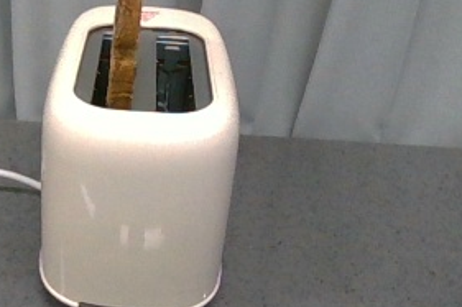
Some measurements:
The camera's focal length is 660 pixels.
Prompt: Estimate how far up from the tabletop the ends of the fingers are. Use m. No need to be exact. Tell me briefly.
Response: The tips are 0.28 m up.

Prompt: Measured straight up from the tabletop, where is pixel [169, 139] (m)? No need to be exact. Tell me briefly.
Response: It's 0.16 m up.

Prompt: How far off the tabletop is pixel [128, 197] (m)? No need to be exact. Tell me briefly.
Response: Its height is 0.12 m.

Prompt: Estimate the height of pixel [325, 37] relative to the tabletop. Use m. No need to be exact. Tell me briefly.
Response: Its height is 0.12 m.

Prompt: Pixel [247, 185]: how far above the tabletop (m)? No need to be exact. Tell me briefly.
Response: Its height is 0.00 m.

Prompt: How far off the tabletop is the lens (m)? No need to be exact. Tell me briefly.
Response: It's 0.35 m up.

